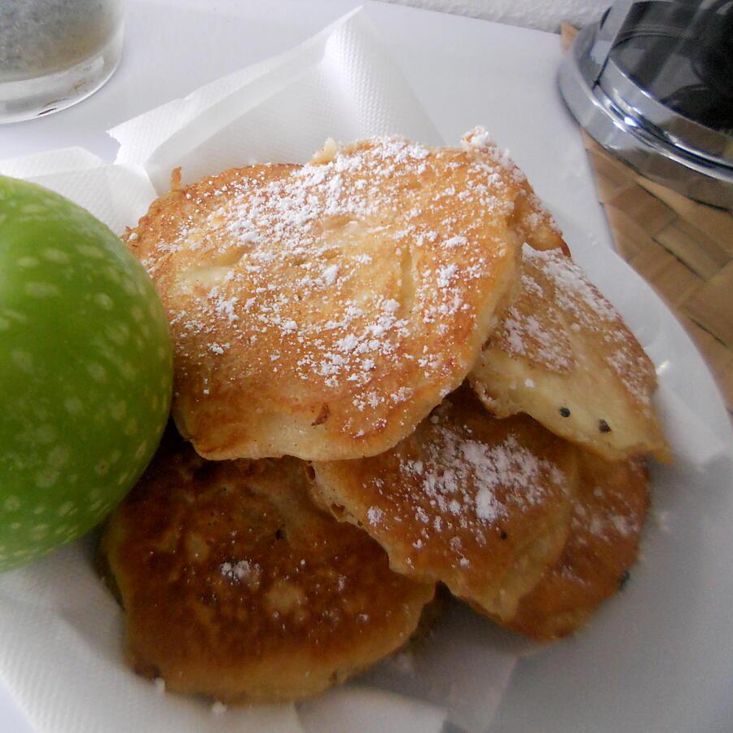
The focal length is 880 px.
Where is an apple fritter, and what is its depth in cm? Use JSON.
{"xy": [335, 292], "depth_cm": 19.9}
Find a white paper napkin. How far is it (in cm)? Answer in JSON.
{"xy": [279, 108], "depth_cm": 26.6}
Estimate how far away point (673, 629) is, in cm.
19.7
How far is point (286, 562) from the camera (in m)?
0.21
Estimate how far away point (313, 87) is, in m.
0.27
